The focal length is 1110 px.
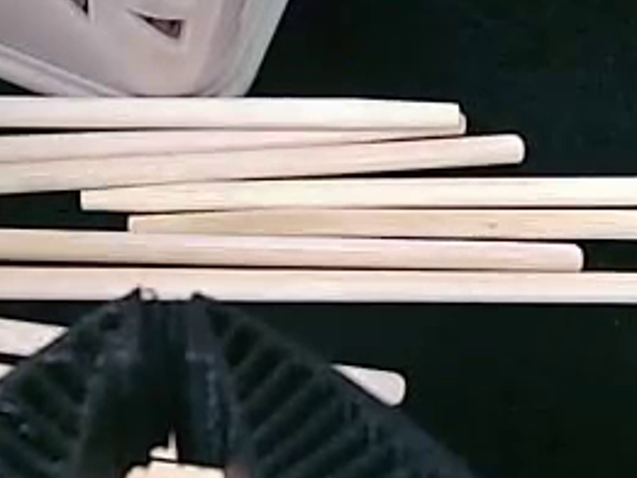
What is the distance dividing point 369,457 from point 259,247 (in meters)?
0.093

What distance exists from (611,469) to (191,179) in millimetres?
88

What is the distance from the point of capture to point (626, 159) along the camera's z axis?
21.5cm

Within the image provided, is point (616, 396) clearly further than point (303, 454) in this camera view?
Yes

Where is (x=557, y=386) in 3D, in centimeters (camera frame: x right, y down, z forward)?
(4.2, 2.6, 19.9)

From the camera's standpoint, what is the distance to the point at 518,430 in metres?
0.195

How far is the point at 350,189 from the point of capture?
0.203 metres

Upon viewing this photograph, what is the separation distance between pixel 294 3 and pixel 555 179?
61 mm

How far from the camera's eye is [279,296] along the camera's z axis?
0.195 metres

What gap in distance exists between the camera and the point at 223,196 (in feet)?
0.651

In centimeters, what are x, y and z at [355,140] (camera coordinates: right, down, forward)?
(0.7, -1.8, 20.5)

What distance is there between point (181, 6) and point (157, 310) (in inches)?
2.31

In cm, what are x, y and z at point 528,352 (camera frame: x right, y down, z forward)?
(3.7, 2.0, 20.0)

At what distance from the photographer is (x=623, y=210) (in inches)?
8.25

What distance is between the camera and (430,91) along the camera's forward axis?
21.6 cm

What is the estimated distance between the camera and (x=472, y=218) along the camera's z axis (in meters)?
0.204

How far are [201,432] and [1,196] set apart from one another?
8.7cm

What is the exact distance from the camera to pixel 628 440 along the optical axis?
0.197 meters
